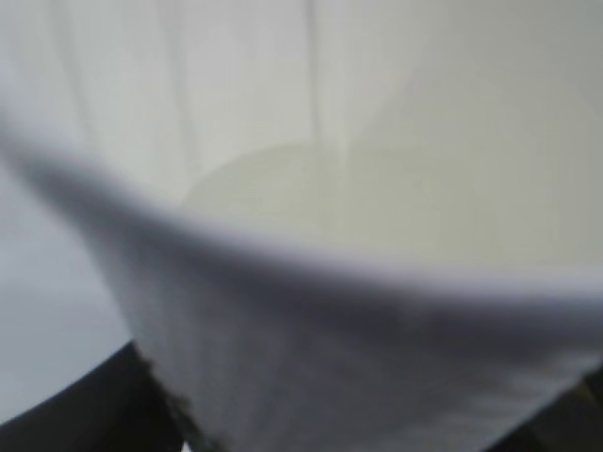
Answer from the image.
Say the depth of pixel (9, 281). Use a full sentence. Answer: The distance from the camera to pixel (9, 281) is 35.1 centimeters.
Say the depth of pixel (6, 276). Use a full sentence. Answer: The distance from the camera to pixel (6, 276) is 35.3 centimeters.
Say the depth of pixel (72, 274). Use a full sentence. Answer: The distance from the camera to pixel (72, 274) is 36.6 centimeters.
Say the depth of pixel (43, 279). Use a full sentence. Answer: The distance from the camera to pixel (43, 279) is 35.7 centimeters.
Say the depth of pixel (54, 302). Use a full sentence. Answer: The distance from the camera to pixel (54, 302) is 34.3 centimeters.
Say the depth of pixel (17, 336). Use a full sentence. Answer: The distance from the camera to pixel (17, 336) is 31.7 centimeters.
